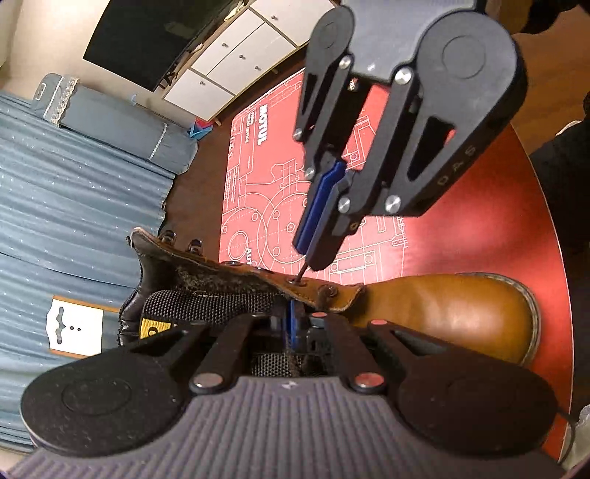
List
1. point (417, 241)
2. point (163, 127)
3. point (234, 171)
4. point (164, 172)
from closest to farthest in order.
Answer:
point (417, 241) < point (234, 171) < point (163, 127) < point (164, 172)

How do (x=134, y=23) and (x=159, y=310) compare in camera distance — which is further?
(x=134, y=23)

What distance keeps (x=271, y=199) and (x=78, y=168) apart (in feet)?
8.07

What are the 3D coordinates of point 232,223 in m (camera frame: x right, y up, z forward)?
(-0.084, 0.015, 0.399)

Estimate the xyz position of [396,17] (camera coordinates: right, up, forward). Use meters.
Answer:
(0.047, 0.094, 0.084)

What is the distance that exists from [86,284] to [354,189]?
2.37 meters

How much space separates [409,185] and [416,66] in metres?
0.05

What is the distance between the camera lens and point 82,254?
5.867 feet

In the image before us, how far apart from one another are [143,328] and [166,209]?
263.6 centimetres

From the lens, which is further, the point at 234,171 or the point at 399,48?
the point at 234,171

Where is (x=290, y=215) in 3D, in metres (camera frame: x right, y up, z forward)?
(0.002, 0.022, 0.324)

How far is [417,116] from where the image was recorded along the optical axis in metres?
0.09

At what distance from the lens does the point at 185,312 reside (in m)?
0.15

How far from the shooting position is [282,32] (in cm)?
139.3

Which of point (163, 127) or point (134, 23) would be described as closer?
point (134, 23)

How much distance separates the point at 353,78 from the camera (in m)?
0.12

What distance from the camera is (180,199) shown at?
2.34 meters

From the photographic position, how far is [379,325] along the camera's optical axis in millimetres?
96

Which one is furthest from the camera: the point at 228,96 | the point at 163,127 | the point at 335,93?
the point at 163,127

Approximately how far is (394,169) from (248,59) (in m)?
1.91

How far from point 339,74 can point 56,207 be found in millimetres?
2508

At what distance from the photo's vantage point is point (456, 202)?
20.0 cm

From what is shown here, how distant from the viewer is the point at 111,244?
2.02m
